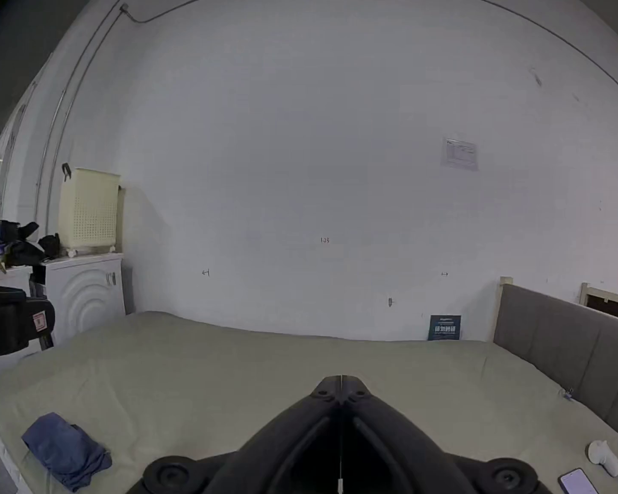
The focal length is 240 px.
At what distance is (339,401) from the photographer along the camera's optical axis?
8.1 centimetres

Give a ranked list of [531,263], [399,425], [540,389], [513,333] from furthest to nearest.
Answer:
[531,263]
[513,333]
[540,389]
[399,425]

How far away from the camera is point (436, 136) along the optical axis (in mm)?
1048

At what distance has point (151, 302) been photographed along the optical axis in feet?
4.329

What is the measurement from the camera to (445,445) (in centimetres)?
35.8

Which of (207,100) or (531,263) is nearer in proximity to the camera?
(531,263)

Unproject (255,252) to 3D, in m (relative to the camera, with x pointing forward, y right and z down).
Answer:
(1.202, -0.266, 0.023)

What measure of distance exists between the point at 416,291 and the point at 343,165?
706 mm

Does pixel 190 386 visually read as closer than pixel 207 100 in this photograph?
Yes

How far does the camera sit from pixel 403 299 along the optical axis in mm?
1085

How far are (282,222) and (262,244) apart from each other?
145 millimetres

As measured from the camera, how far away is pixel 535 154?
0.939 m

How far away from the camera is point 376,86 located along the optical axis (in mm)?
1092

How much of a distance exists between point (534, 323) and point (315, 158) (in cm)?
123.1

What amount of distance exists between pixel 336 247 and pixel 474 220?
28.06 inches

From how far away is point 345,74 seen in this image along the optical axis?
111.9cm

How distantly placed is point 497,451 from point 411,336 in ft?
2.598

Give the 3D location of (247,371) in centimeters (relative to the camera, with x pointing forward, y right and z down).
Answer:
(73.7, -21.9, 41.2)

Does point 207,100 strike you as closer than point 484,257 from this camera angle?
No

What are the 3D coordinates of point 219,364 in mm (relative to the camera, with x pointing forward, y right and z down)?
(769, -330, 406)

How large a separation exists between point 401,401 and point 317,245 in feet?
2.530

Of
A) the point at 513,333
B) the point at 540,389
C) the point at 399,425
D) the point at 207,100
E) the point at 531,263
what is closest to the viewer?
the point at 399,425

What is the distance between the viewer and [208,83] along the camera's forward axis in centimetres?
126.0
